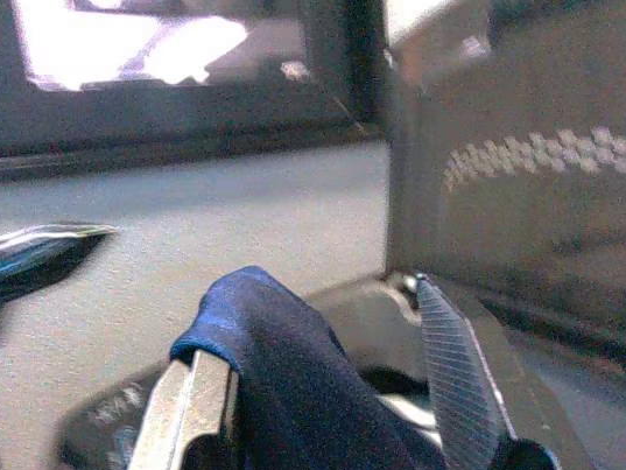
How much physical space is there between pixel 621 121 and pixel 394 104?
0.765 ft

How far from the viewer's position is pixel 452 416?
0.280 feet

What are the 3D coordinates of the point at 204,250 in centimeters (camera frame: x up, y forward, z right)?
(-1.9, 61.0, -14.1)

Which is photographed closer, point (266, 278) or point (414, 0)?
point (266, 278)

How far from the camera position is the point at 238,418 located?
7.3 centimetres

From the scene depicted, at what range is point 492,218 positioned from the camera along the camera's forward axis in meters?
0.43

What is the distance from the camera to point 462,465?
0.08 m

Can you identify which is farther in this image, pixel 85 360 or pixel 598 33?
pixel 85 360

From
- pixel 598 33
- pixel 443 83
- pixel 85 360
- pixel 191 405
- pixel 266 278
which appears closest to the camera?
pixel 191 405

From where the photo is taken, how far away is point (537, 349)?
0.39m

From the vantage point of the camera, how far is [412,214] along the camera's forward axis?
1.683 feet

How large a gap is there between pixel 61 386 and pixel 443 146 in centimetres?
51.5

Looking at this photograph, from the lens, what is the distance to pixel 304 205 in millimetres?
665

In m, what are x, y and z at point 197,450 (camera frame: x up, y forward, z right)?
(-0.030, 0.066, -0.016)

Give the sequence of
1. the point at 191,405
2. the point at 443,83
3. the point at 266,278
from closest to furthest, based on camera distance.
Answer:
1. the point at 191,405
2. the point at 266,278
3. the point at 443,83

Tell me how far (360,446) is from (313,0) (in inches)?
28.26

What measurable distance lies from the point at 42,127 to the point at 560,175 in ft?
1.81

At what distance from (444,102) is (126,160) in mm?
375

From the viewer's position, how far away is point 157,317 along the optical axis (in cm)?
59.2

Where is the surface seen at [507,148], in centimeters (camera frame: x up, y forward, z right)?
(7.3, 40.6, 16.5)

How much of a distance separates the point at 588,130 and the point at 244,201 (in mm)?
404

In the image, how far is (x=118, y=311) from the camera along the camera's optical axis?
571 mm

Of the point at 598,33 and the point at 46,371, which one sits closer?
the point at 598,33
